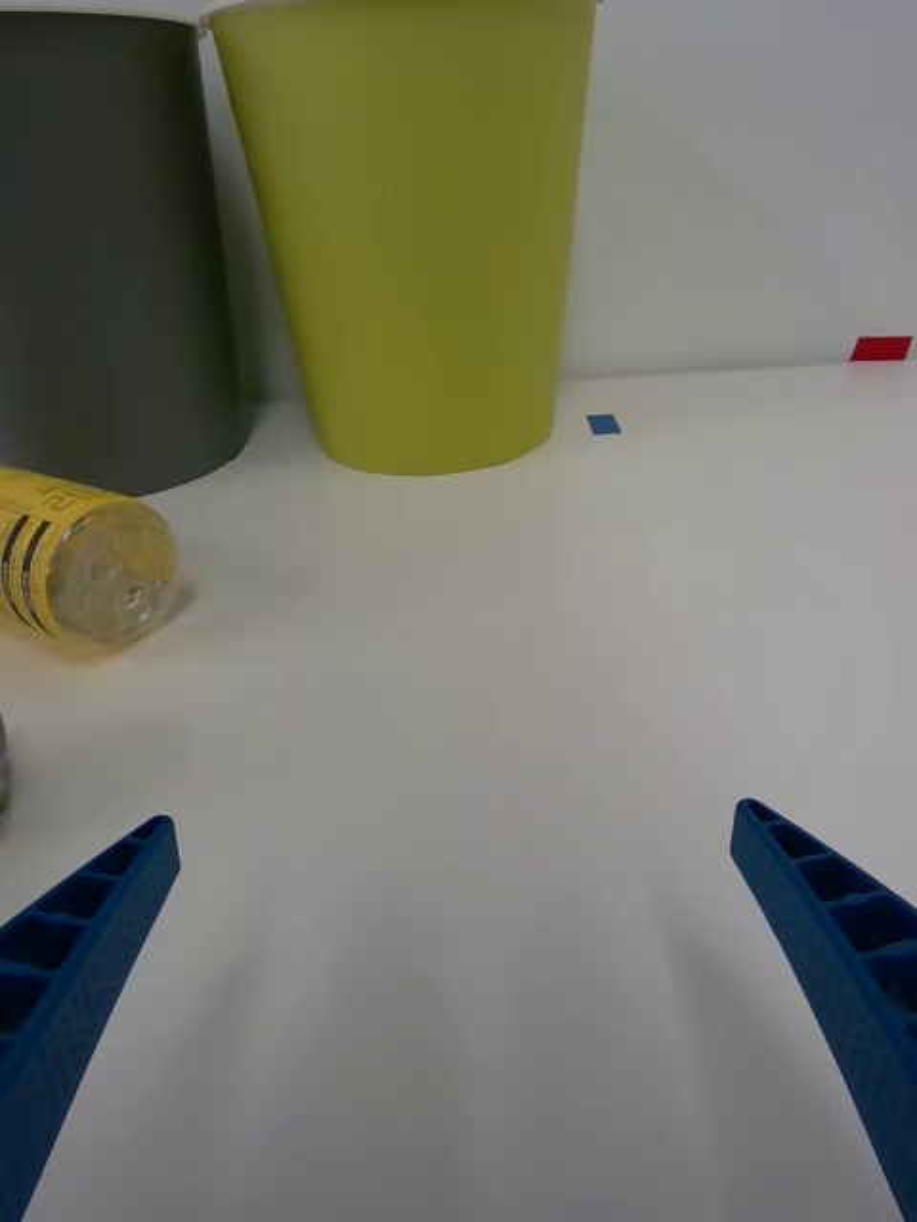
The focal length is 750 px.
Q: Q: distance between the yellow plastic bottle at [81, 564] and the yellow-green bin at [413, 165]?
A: 0.237 meters.
